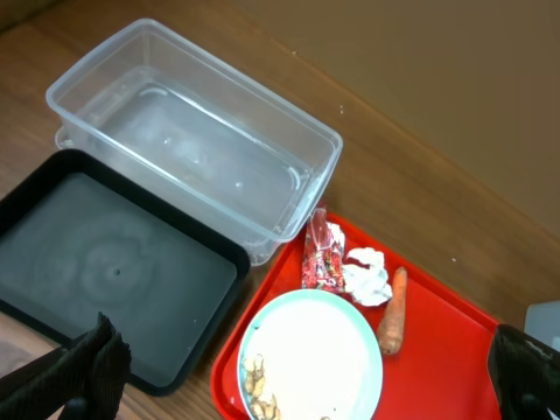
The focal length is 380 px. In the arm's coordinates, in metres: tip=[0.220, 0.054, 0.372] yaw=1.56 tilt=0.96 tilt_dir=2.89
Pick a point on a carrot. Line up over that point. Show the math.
Carrot: at (390, 333)
Going straight down, the gripper lands at: (196, 387)
Offset right in the picture ≈ 0.232 m
Offset up in the picture ≈ 0.067 m
Picture right, in the arm's axes = (cos(yaw), sin(yaw)) = (cos(1.56), sin(1.56)) = (0.011, 1.000)
Picture up, in the arm's axes = (-sin(yaw), cos(yaw)) = (-1.000, 0.011)
Move = offset right × picture right + offset up × picture up = 0.232 × (0.011, 1.000) + 0.067 × (-1.000, 0.011) = (-0.064, 0.233) m
New position = tip + move = (0.220, 0.054) + (-0.064, 0.233) = (0.156, 0.287) m
Distance to move = √((-0.064)² + 0.233²) = 0.242 m
Lined up already (within 0.02 m)? 0.242 ≥ 0.02, so no
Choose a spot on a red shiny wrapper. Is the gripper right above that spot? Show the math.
Red shiny wrapper: at (322, 275)
Going straight down, the gripper lands at: (196, 387)
Offset right in the picture ≈ 0.145 m
Offset up in the picture ≈ 0.139 m
Picture right, in the arm's axes = (cos(yaw), sin(yaw)) = (cos(1.56), sin(1.56)) = (0.011, 1.000)
Picture up, in the arm's axes = (-sin(yaw), cos(yaw)) = (-1.000, 0.011)
Move = offset right × picture right + offset up × picture up = 0.145 × (0.011, 1.000) + 0.139 × (-1.000, 0.011) = (-0.137, 0.147) m
New position = tip + move = (0.220, 0.054) + (-0.137, 0.147) = (0.083, 0.201) m
Distance to move = √((-0.137)² + 0.147²) = 0.201 m
Lined up (within 0.02 m)? 0.201 ≥ 0.02, so no
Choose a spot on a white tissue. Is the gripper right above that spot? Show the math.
White tissue: at (366, 280)
Going straight down, the gripper lands at: (196, 387)
Offset right in the picture ≈ 0.205 m
Offset up in the picture ≈ 0.134 m
Picture right, in the arm's axes = (cos(yaw), sin(yaw)) = (cos(1.56), sin(1.56)) = (0.011, 1.000)
Picture up, in the arm's axes = (-sin(yaw), cos(yaw)) = (-1.000, 0.011)
Move = offset right × picture right + offset up × picture up = 0.205 × (0.011, 1.000) + 0.134 × (-1.000, 0.011) = (-0.132, 0.206) m
New position = tip + move = (0.220, 0.054) + (-0.132, 0.206) = (0.088, 0.260) m
Distance to move = √((-0.132)² + 0.206²) = 0.245 m
Lined up (within 0.02 m)? 0.245 ≥ 0.02, so no
